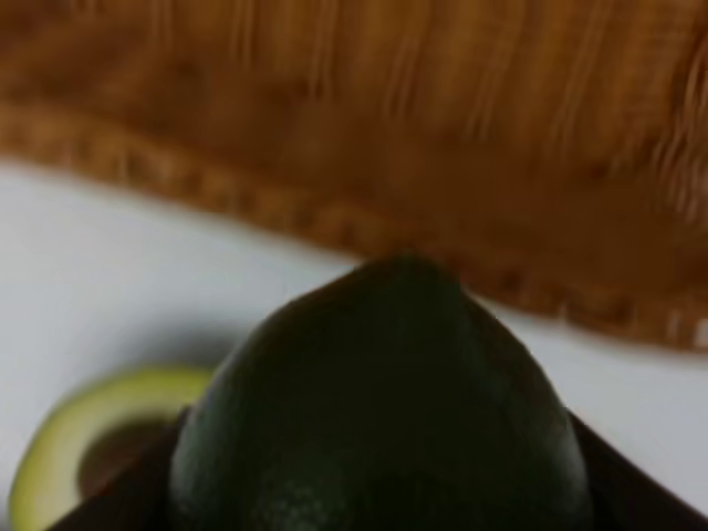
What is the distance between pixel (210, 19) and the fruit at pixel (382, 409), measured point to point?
I get 5.7 in.

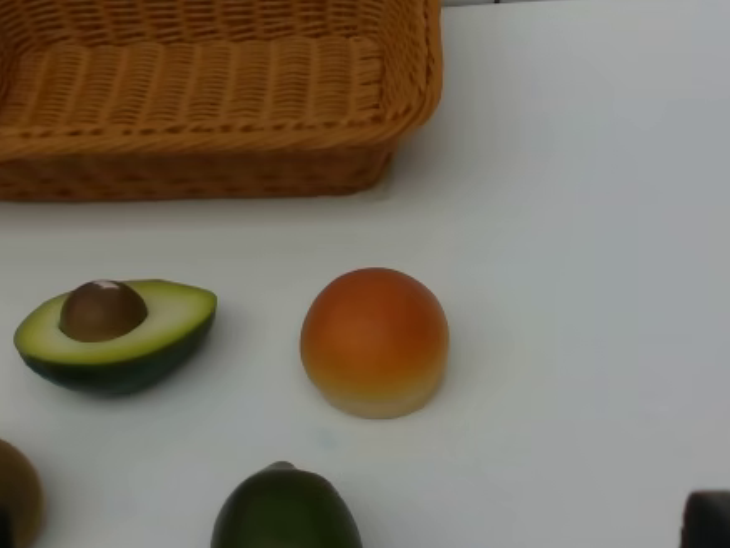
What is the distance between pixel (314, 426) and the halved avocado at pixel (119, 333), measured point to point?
I get 3.8 in.

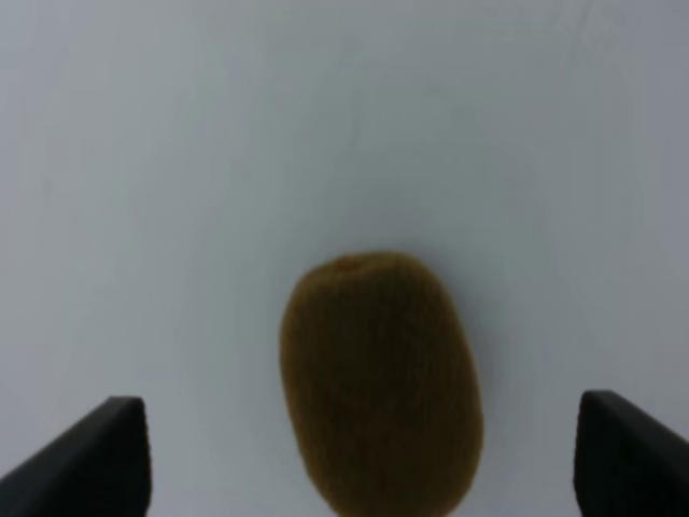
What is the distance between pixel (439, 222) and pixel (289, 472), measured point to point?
I get 4.1 in.

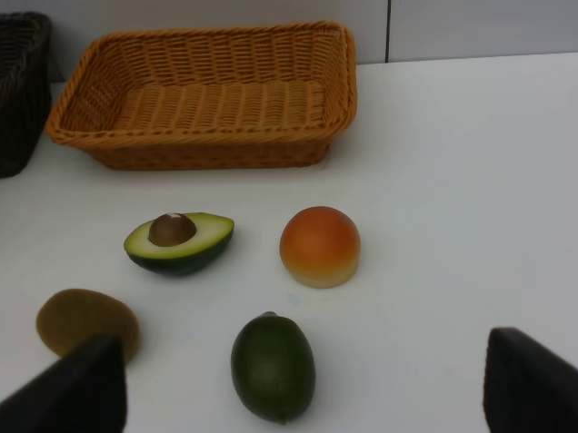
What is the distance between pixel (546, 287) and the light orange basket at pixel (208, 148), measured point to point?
I get 12.5 in.

